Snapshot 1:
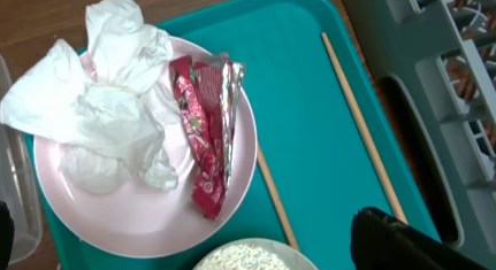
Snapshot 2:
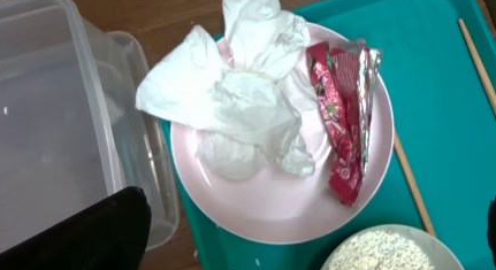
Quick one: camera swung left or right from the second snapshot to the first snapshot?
Right.

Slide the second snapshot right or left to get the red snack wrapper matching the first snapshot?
Left.

